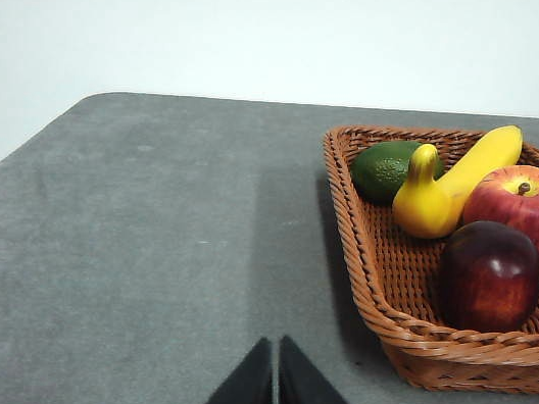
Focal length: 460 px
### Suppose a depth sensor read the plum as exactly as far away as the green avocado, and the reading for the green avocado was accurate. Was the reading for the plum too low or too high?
too high

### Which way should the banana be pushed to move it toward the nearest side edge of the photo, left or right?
right

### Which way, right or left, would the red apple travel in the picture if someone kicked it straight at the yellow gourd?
left

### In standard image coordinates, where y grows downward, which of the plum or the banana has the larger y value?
the plum

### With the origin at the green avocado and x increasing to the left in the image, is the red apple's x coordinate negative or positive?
negative

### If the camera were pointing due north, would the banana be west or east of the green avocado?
east

